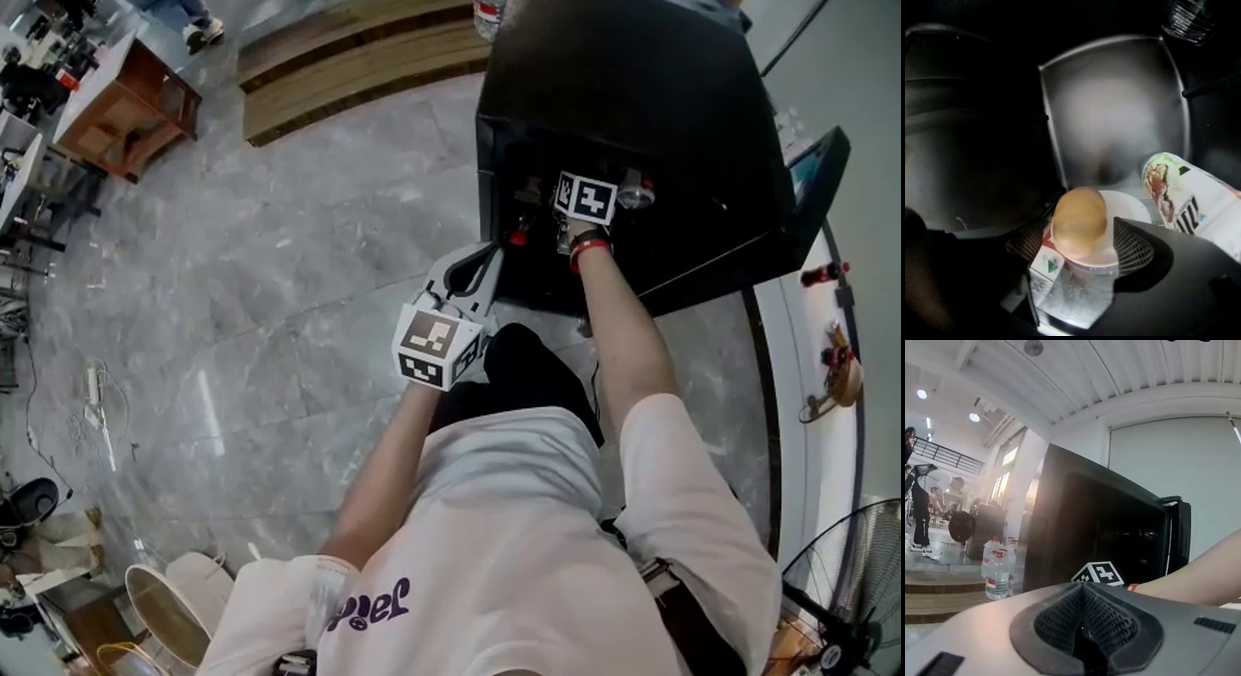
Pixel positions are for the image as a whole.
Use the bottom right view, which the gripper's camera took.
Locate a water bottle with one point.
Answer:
(996, 569)

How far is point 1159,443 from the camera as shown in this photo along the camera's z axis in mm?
1427

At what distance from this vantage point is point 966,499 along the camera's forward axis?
4.94 metres

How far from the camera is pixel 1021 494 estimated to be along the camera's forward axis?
2.62 metres

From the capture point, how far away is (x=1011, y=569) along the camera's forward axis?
1.32m

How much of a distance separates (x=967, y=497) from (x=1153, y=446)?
6899mm

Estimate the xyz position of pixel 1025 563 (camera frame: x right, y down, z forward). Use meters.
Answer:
(-0.061, 0.069, 0.147)

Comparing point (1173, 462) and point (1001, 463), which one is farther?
point (1001, 463)

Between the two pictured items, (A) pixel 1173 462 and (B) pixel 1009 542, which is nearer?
(A) pixel 1173 462

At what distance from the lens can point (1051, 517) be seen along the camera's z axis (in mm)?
173

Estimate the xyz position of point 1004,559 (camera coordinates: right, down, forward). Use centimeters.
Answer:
(-78.8, 56.3, 127.3)

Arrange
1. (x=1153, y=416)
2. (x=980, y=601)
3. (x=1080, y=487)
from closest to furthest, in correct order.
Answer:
(x=1080, y=487)
(x=980, y=601)
(x=1153, y=416)

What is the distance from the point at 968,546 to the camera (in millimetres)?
1689

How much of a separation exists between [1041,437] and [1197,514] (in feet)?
9.78

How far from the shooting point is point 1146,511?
1.013 feet

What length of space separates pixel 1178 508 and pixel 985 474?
7.09 metres

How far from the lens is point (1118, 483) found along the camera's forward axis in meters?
0.24

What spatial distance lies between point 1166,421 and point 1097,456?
123.8 cm
